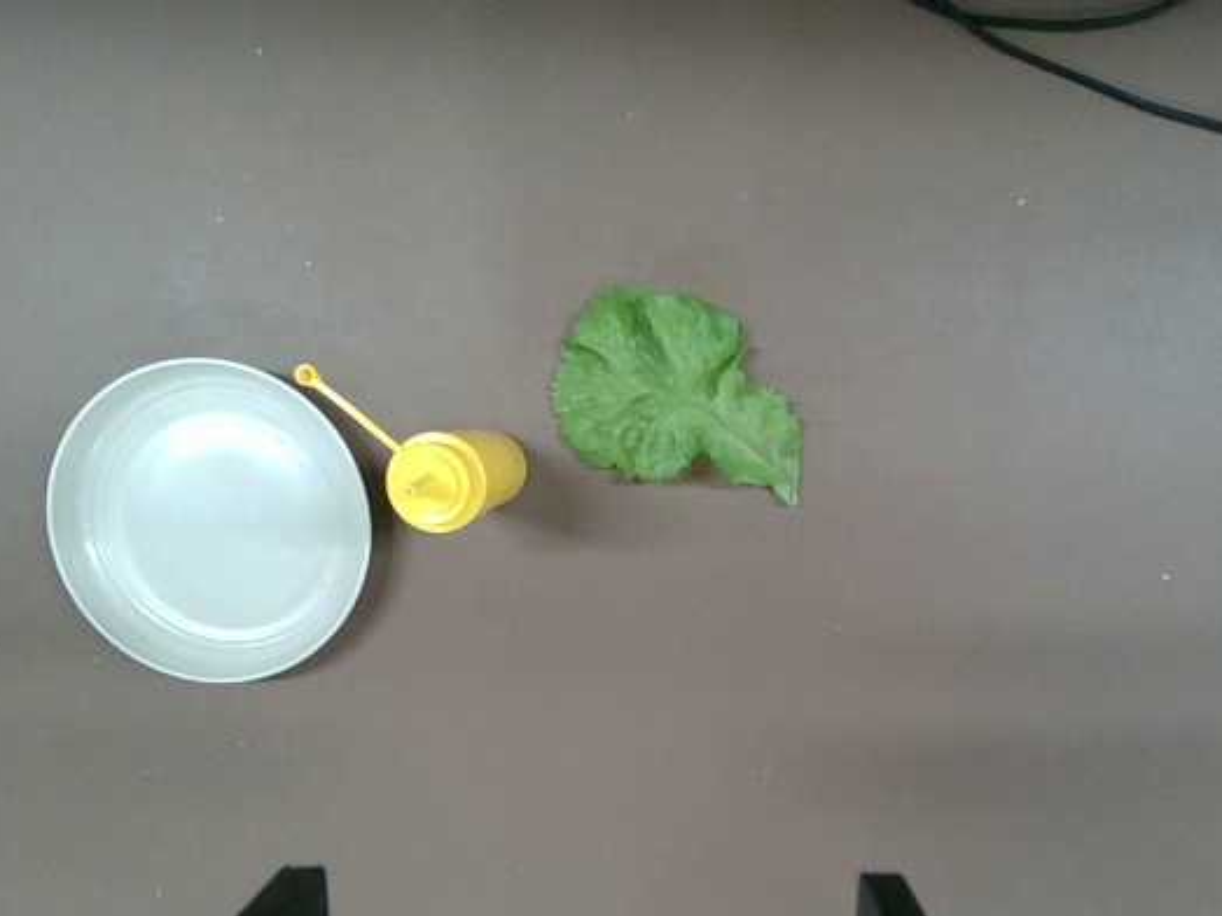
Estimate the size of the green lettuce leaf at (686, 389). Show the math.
Actual size ≈ 14.4 cm
Edge pixels: (558, 369), (791, 407)
Apparent size = √((791 − 558)² + (407 − 369)²) = 236 px
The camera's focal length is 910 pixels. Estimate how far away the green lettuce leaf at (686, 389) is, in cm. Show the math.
Distance from the camera = focal length × actual size / apparent size = 910 × 14.4 / 236 = 55.5 cm
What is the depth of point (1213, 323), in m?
0.546
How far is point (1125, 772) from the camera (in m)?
0.588
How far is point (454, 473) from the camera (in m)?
0.415
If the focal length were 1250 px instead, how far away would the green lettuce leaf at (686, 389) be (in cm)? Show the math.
Distance from the camera = focal length × actual size / apparent size = 1250 × 14.4 / 236 = 76.3 cm
